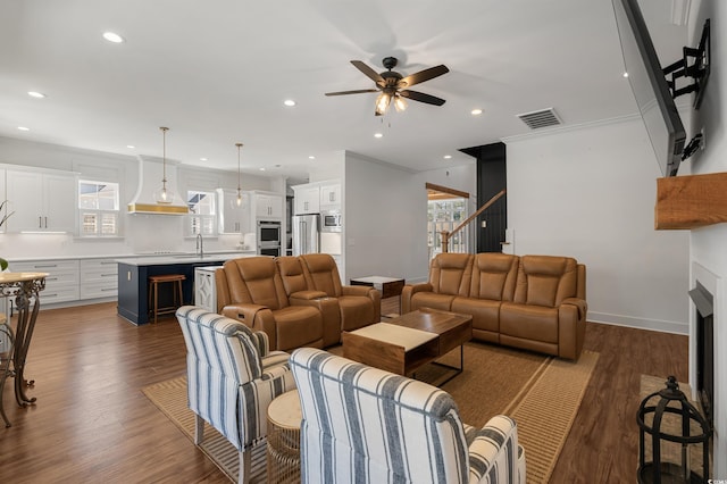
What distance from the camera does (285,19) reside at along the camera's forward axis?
2535 millimetres

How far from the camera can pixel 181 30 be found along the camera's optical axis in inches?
104

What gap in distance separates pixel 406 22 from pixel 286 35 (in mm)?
959

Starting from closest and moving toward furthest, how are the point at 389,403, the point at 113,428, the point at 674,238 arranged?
the point at 389,403 → the point at 113,428 → the point at 674,238

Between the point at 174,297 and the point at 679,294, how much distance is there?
722 cm

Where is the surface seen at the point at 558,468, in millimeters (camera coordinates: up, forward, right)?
(-1249, 1864, 1074)

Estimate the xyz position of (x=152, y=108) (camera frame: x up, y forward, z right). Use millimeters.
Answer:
(1685, 4270, -2660)

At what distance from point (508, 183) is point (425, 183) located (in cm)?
291

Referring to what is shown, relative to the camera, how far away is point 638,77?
5.15 feet

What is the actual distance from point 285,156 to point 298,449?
6.10 metres

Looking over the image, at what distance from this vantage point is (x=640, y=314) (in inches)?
180

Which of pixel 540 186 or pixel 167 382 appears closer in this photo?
pixel 167 382

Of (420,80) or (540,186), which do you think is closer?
(420,80)

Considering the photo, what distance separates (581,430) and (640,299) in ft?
10.9

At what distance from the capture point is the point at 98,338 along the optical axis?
166 inches

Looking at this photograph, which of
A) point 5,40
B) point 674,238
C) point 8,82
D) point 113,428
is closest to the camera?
point 113,428

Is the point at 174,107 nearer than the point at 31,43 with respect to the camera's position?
No

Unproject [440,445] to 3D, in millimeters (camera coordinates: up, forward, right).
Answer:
(-516, 855, 194)

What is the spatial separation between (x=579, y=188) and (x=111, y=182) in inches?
334

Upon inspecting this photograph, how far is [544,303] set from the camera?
379 centimetres

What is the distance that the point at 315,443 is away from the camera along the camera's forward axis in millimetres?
1205

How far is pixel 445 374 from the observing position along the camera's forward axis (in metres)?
3.11

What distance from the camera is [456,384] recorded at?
9.51 ft
